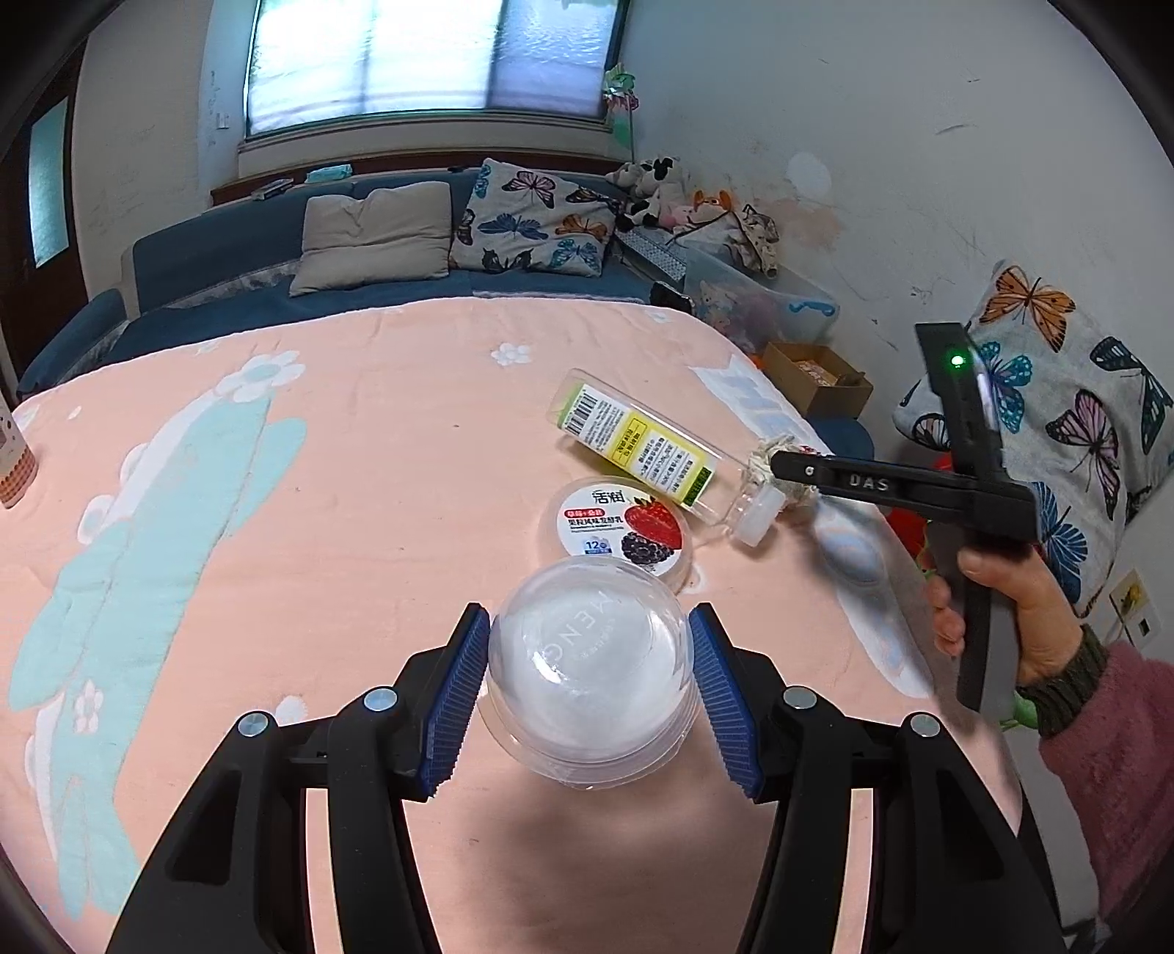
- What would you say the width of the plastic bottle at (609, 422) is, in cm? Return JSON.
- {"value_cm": 4.1}
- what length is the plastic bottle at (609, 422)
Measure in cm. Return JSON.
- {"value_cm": 16.4}
